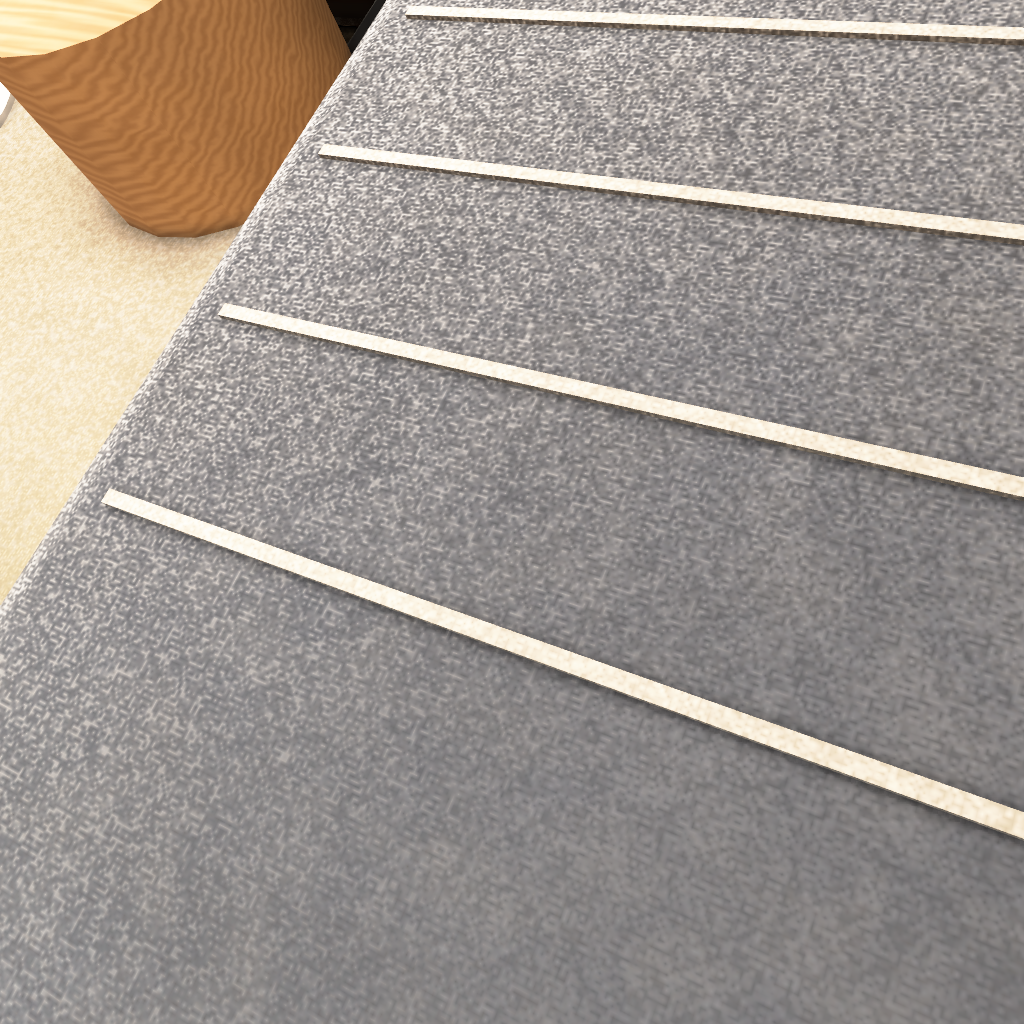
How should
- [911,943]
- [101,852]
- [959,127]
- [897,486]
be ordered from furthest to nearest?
[959,127] → [101,852] → [897,486] → [911,943]

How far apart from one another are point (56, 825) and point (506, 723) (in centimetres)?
30.6

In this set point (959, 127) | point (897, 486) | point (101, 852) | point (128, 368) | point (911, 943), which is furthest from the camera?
point (128, 368)

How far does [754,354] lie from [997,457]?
159 millimetres

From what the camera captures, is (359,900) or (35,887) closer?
(359,900)

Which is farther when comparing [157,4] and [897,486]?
[157,4]

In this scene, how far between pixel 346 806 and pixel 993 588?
0.387 metres

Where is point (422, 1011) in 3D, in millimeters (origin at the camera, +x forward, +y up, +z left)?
(464, -263, 47)

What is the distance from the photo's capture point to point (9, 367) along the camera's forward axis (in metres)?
1.667

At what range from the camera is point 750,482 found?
21.44 inches

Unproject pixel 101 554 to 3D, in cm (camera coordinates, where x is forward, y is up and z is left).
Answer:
(65.9, -3.2, 30.7)

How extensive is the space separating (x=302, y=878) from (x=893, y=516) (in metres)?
0.402

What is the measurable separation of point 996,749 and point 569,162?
516 mm

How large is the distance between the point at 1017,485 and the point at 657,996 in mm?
337

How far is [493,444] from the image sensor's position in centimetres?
60.8

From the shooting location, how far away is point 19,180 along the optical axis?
6.338 feet

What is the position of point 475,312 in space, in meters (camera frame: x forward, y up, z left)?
(0.664, 0.150, 0.027)

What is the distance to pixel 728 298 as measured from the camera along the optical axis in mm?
608

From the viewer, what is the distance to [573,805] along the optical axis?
48.9 cm

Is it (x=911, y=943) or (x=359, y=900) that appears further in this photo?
(x=359, y=900)

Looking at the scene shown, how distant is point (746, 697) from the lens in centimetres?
49.0

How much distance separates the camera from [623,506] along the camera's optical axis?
1.840 ft

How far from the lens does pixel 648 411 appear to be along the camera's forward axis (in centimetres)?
58.0
